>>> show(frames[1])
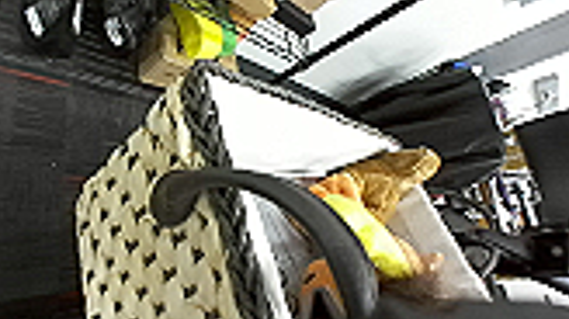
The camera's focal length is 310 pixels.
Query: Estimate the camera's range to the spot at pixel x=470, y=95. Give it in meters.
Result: 1.43 m.
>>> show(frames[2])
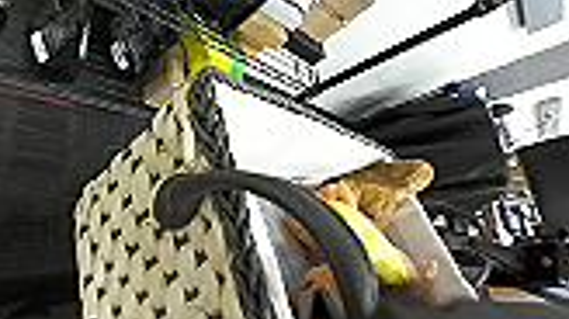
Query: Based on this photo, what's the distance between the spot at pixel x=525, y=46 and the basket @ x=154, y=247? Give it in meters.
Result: 1.94 m.
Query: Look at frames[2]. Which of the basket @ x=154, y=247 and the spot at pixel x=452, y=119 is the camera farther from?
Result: The spot at pixel x=452, y=119.
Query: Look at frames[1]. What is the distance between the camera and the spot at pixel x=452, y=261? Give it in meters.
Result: 0.39 m.
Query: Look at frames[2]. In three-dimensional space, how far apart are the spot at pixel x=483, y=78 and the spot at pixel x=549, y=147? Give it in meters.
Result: 0.58 m.
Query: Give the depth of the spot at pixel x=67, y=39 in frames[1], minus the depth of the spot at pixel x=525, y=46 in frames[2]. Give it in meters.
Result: -0.83 m.
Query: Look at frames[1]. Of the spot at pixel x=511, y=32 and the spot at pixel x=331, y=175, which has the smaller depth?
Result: The spot at pixel x=331, y=175.
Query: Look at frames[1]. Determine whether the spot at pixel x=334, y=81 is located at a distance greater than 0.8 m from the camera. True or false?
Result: True.
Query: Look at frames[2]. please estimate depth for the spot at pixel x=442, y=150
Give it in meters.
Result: 1.45 m.
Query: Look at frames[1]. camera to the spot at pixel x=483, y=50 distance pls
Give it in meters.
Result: 1.75 m.
